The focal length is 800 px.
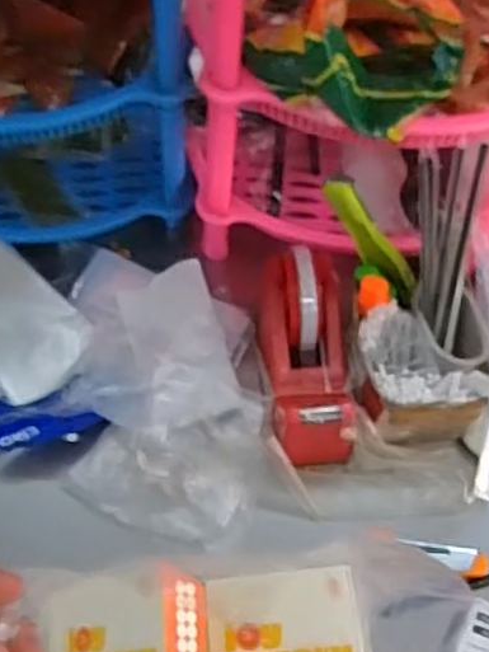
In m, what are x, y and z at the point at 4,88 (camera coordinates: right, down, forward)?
(-0.181, -0.173, 0.615)

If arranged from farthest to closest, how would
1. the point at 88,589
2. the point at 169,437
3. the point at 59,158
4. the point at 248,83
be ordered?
the point at 59,158
the point at 169,437
the point at 248,83
the point at 88,589

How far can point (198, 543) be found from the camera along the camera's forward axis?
60.5cm

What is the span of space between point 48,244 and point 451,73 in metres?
0.383

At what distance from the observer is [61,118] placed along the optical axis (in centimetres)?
61.9

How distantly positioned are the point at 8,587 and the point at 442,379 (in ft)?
1.304

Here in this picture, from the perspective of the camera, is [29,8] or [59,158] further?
[59,158]

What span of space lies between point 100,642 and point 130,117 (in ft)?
1.617

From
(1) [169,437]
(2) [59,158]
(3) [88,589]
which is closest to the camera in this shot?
(3) [88,589]

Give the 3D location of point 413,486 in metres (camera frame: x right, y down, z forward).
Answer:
(0.137, 0.134, 0.649)

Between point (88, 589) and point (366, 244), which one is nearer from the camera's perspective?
point (88, 589)

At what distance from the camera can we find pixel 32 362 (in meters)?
0.672

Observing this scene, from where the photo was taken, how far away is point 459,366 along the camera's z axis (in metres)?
0.603

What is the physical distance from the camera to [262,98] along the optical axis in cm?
56.4

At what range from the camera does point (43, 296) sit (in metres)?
0.676

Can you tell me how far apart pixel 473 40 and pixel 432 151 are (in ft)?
0.394

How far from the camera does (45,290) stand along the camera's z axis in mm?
677

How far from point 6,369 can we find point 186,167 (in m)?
0.230

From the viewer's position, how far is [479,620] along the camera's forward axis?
1.982 ft

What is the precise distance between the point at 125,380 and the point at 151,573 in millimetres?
214

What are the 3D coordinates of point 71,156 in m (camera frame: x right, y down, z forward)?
(-0.165, -0.154, 0.770)

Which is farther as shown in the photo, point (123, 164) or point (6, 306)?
point (123, 164)

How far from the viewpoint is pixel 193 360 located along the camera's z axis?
648 mm
